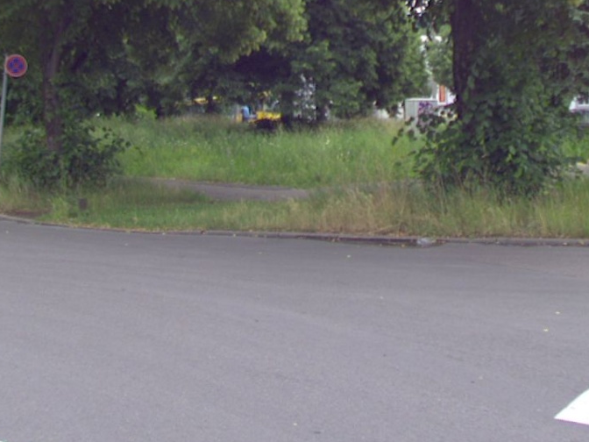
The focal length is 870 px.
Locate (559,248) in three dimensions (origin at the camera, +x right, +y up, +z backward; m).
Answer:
(3.21, -0.30, -10.90)

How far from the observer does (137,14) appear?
18623mm

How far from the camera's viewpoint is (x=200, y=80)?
34.1 meters

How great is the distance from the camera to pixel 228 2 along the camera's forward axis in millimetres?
21684

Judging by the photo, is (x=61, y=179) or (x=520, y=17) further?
(x=61, y=179)

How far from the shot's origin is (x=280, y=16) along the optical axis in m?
19.5

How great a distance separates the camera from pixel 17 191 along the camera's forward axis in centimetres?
1707

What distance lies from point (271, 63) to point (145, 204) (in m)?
15.8

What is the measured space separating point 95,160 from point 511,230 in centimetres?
993

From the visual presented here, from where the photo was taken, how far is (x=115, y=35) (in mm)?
18295

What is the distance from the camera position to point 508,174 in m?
12.9

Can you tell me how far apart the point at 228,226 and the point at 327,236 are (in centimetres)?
170

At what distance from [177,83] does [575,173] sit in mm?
23575

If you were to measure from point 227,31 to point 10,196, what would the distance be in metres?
7.32

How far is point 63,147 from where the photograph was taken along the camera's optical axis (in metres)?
18.1

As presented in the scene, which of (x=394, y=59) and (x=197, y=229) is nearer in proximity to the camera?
(x=197, y=229)

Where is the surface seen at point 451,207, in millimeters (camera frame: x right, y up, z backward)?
(2145, 198, -12118)

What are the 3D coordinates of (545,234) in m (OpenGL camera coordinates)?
(3.22, -0.15, -11.49)

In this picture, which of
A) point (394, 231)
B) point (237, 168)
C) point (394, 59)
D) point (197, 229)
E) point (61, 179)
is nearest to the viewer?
point (394, 231)

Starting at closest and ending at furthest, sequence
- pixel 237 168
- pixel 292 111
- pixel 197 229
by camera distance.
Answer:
pixel 197 229 < pixel 237 168 < pixel 292 111

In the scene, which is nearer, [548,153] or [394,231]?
[394,231]

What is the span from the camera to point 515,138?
43.3 ft

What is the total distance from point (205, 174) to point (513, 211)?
43.4 ft
